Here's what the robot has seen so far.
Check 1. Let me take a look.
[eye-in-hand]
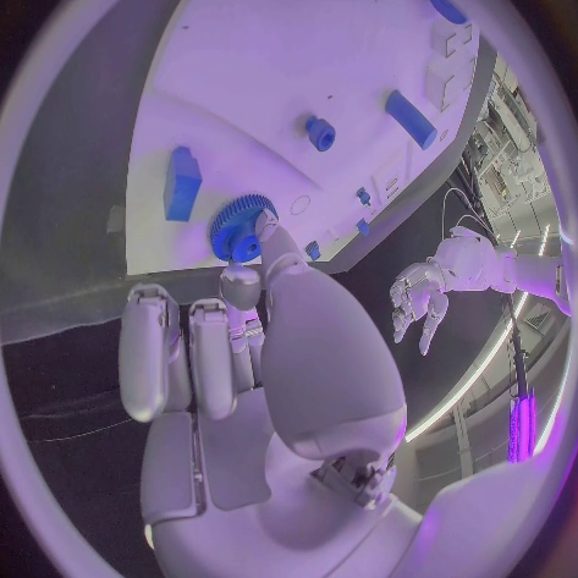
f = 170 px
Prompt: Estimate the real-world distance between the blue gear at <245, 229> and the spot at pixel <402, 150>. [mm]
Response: 209 millimeters

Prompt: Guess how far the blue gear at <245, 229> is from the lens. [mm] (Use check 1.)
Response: 115 millimeters

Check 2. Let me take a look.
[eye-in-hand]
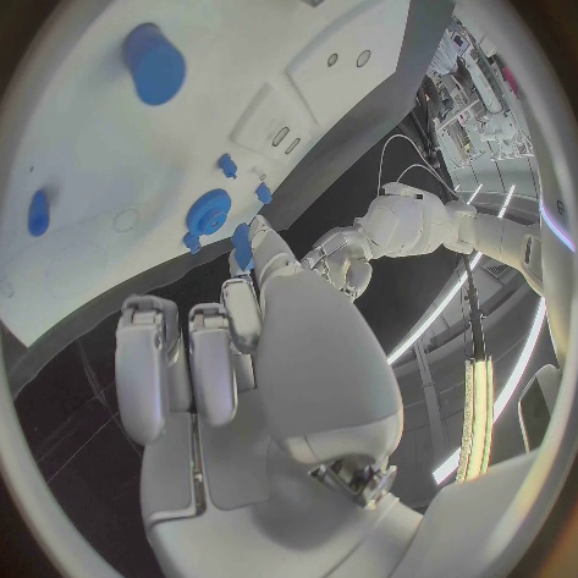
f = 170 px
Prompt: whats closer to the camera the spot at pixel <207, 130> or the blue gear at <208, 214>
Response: the spot at pixel <207, 130>

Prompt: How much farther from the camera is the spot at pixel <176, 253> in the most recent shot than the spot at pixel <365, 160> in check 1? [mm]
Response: 59 millimeters

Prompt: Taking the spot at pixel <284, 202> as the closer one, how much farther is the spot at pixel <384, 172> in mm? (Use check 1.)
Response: 30 millimeters

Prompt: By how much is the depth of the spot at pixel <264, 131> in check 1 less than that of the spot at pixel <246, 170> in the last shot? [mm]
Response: 111 millimeters

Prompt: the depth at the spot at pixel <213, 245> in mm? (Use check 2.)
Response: 292 millimeters

